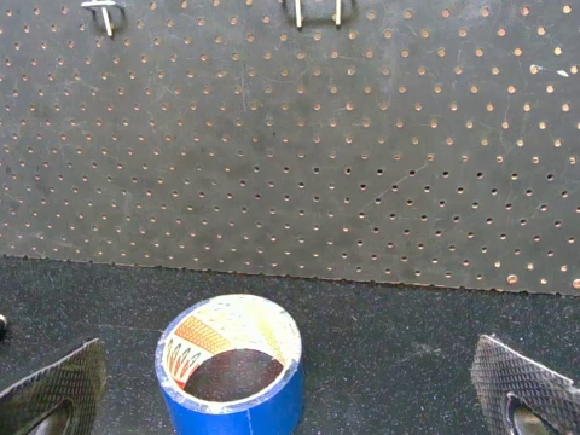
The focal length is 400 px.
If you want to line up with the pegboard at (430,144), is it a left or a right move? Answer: Looks like right.
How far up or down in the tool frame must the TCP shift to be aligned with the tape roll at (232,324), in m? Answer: You'd move 0.123 m down.
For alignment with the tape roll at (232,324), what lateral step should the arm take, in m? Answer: Best guess: 0.044 m left.
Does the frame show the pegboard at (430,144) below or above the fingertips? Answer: The pegboard at (430,144) appears above the fingertips in the frame.
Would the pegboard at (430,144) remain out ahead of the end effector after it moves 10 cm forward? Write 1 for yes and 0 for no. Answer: 1
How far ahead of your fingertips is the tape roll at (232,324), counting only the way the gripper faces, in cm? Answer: Around 13.7 cm to go.
